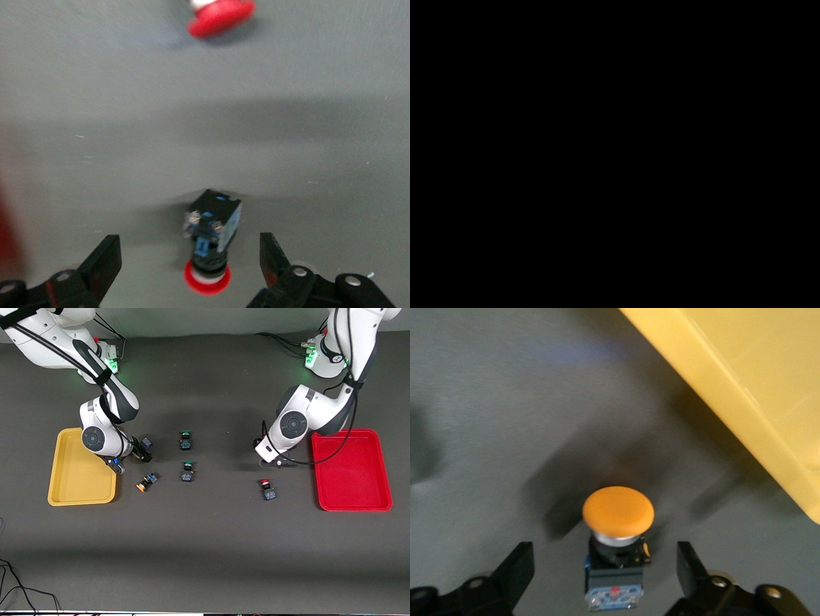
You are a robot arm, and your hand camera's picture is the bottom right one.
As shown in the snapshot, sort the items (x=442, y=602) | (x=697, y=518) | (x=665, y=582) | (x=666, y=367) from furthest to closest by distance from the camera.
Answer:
(x=665, y=582) → (x=697, y=518) → (x=666, y=367) → (x=442, y=602)

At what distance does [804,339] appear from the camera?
127mm

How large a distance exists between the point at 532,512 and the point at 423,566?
0.081 metres

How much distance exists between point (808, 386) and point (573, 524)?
16.2 cm

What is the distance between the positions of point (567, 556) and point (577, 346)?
0.442ft

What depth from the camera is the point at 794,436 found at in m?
0.153

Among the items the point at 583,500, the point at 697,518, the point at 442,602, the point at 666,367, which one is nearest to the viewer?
the point at 442,602

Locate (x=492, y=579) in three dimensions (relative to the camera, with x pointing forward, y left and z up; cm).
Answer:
(11.2, 5.7, -5.3)

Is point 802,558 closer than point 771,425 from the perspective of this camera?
No

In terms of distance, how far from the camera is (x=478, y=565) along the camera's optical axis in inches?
6.50

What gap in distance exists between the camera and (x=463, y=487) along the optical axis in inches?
5.46

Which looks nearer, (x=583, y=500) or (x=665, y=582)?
(x=583, y=500)

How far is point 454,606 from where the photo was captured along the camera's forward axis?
9.9 cm

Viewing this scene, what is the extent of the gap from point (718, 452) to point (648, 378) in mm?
65

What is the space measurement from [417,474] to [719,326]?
0.173 metres

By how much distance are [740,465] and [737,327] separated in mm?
82

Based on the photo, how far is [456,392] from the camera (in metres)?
0.117

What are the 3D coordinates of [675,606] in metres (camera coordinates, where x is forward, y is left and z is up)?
(0.083, -0.020, -0.048)

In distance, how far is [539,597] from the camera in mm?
187

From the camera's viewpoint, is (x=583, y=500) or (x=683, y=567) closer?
(x=683, y=567)

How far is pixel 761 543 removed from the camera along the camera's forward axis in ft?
0.648

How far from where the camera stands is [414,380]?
112 millimetres

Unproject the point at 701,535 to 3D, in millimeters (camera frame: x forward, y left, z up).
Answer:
(184, -63, -54)
